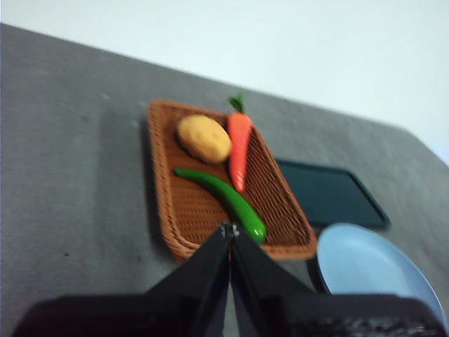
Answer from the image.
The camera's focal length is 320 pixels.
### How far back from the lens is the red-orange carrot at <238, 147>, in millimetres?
approx. 498 millimetres

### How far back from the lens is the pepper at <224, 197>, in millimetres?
approx. 429 millimetres

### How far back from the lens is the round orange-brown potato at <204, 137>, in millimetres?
approx. 466 millimetres

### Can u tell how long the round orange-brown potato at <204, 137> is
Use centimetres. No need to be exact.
approx. 9 centimetres

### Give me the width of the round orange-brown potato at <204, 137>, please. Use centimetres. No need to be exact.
approx. 6 centimetres

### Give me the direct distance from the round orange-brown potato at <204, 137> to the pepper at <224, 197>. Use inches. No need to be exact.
approx. 4 inches

